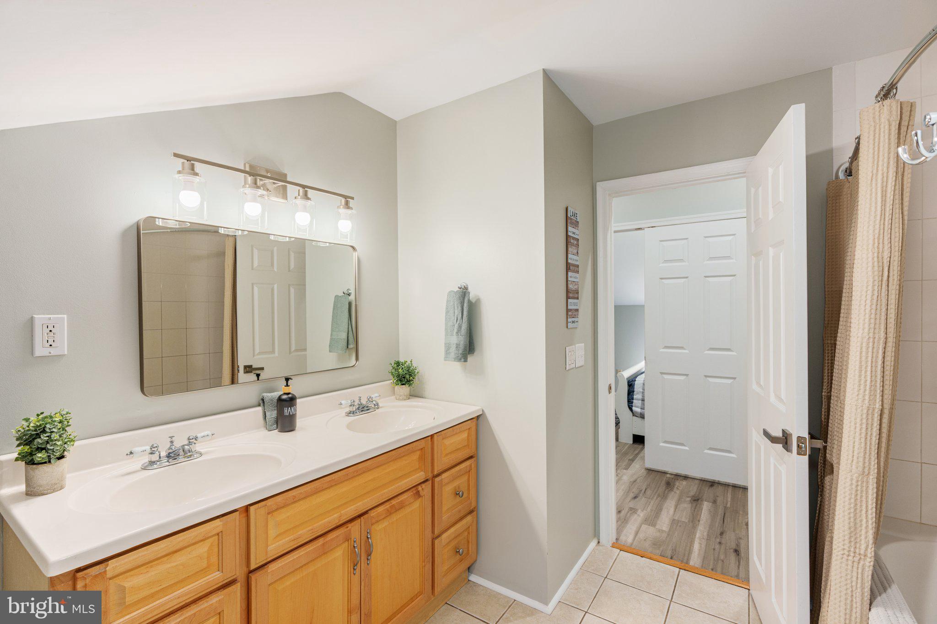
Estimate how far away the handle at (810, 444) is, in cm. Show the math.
Opposite edges: (795, 445), (825, 445)
Physical size ≈ 10.3 cm
Size in the image = 825 - 795 = 30 px
Focal length ≈ 420 px
Depth = focal length × physical size / size in the image = 420 × 10.3 / 30 = 144.2 cm
